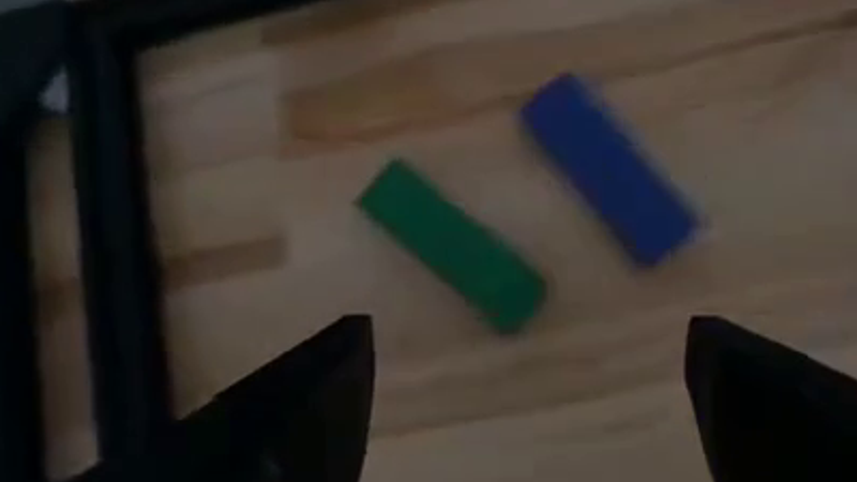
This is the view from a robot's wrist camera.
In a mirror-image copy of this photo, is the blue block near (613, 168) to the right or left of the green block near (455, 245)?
left
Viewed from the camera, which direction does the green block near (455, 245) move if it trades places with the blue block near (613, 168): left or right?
right
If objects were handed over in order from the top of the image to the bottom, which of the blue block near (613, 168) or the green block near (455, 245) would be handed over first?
the blue block
